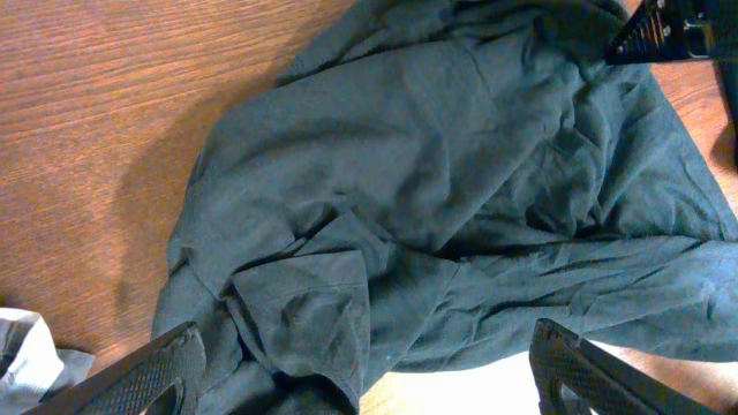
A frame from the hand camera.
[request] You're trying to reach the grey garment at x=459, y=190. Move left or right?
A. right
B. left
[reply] A. right
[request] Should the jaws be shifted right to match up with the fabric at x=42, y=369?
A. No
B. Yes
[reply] A. No
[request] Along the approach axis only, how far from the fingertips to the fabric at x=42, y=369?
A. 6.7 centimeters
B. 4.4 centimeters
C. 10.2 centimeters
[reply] A. 6.7 centimeters
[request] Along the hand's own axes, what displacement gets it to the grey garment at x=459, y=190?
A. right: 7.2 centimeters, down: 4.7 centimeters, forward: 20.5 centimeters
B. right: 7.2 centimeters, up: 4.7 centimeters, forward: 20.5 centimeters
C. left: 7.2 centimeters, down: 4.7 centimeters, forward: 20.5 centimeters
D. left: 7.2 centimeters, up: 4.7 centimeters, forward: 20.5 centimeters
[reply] A. right: 7.2 centimeters, down: 4.7 centimeters, forward: 20.5 centimeters
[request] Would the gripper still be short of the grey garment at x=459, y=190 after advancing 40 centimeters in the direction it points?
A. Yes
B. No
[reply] B. No
